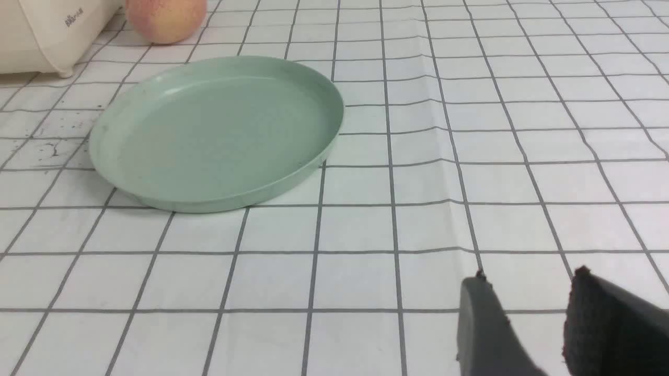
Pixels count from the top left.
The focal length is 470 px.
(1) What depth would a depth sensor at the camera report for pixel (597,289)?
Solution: approx. 9.9 centimeters
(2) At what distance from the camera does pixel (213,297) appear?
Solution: approx. 26.6 centimeters
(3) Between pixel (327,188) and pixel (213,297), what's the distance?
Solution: approx. 10.6 centimeters
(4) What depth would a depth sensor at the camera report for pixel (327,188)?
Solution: approx. 32.6 centimeters
